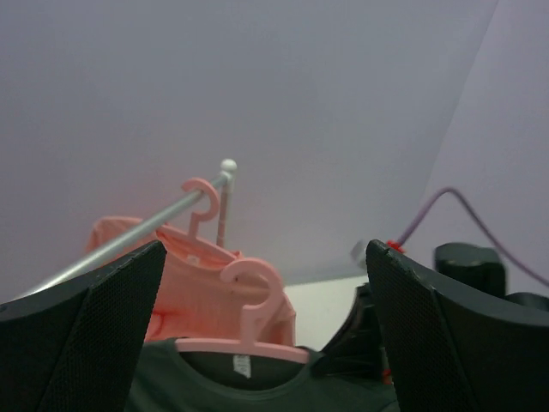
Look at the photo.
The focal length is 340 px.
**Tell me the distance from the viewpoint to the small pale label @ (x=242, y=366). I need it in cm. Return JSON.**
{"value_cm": 41.2}

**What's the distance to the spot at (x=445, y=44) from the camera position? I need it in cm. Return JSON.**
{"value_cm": 85.5}

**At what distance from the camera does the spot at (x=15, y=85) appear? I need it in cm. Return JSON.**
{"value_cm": 56.9}

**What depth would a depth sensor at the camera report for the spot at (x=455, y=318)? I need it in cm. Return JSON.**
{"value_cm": 7.8}

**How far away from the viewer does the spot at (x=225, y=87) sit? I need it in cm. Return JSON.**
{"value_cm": 70.6}

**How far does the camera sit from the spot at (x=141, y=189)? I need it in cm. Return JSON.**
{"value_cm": 74.0}

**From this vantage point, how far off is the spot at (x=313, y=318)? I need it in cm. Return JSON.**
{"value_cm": 90.7}

